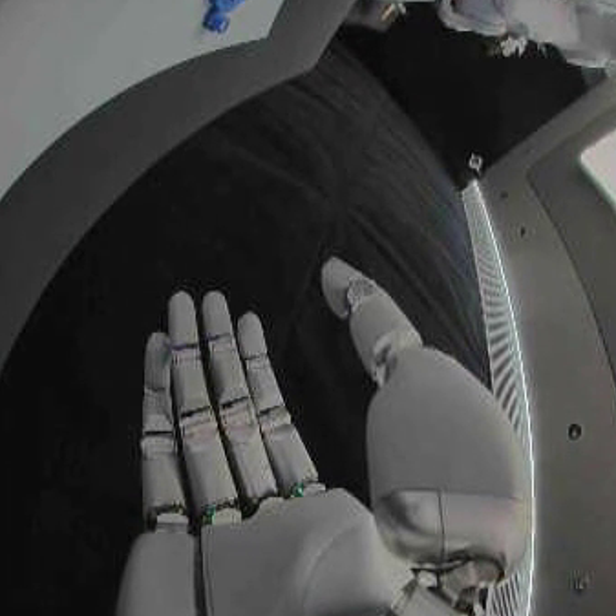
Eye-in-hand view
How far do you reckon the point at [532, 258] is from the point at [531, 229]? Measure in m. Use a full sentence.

The point at [532, 258] and the point at [531, 229] sit about 0.28 m from each other.

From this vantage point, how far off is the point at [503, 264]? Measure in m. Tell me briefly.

The scene depth at the point at [503, 264] is 1.77 m.

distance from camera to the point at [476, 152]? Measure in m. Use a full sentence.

The camera is separated from the point at [476, 152] by 2.37 m.

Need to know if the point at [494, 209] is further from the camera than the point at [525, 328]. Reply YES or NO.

YES.

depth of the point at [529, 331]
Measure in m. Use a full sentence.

From the viewpoint of this photo, the point at [529, 331] is 1.31 m away.

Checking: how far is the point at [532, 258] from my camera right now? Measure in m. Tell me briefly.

The scene depth at the point at [532, 258] is 1.48 m.

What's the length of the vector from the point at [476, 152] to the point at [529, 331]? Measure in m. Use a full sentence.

The vector from the point at [476, 152] to the point at [529, 331] has a length of 2.01 m.

